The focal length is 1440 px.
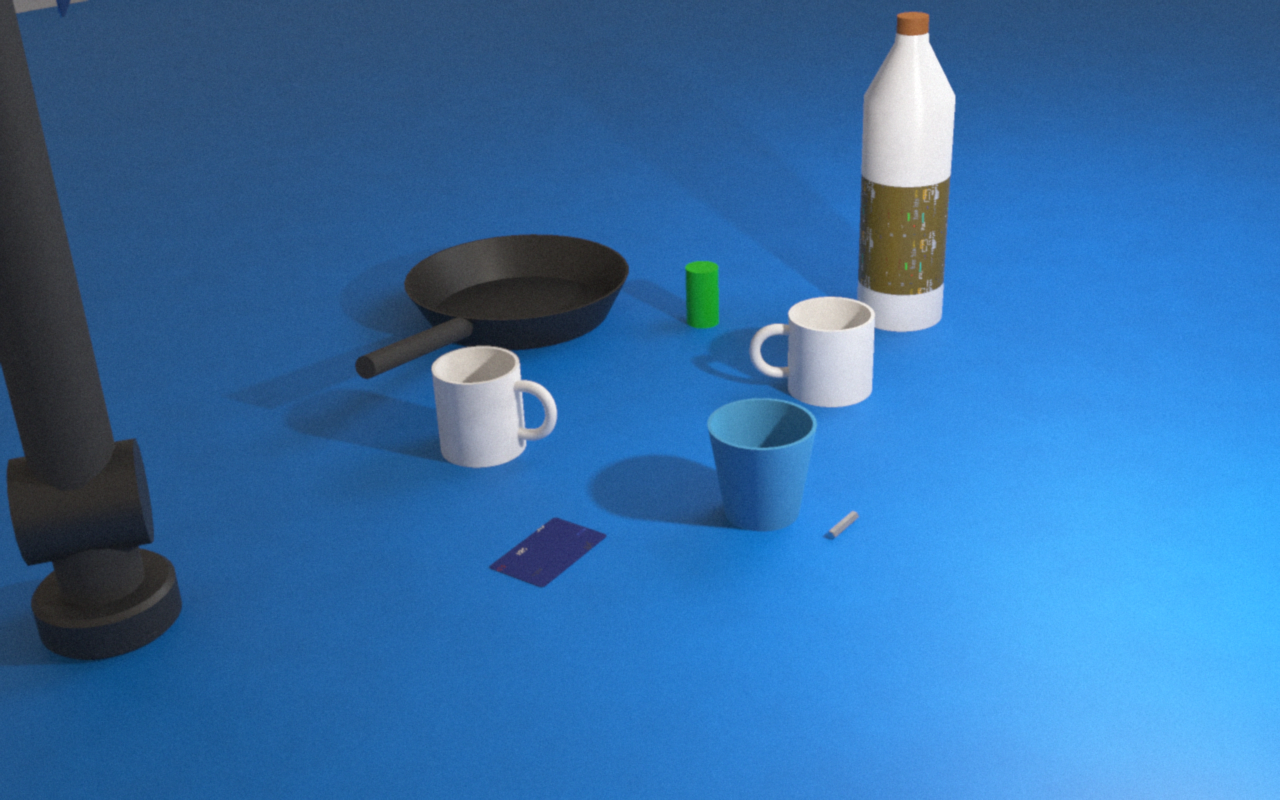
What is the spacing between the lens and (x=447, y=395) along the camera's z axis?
4.063ft

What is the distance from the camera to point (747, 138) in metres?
2.091

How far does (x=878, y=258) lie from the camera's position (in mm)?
1455

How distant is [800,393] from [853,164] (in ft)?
2.326

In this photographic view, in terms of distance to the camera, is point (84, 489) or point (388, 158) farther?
point (388, 158)

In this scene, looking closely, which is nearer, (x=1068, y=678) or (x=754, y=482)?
(x=1068, y=678)

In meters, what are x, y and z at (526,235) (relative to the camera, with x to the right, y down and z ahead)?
(-0.129, -0.187, 1.643)

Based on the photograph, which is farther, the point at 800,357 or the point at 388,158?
the point at 388,158

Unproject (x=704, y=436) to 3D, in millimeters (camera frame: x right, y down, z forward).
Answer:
(58, 33, 1297)

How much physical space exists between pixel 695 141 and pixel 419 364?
780 millimetres

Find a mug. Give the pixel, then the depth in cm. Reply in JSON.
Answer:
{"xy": [485, 407], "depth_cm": 123.7}

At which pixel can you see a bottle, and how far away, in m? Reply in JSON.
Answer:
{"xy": [905, 183], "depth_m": 1.408}

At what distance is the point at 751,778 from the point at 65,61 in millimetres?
2287

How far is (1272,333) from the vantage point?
1.441 metres

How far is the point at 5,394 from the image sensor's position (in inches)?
56.28

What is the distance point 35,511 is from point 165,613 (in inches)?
4.88

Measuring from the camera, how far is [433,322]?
149.1cm

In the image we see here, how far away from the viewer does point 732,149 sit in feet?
6.717

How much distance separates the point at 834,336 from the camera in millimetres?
1305
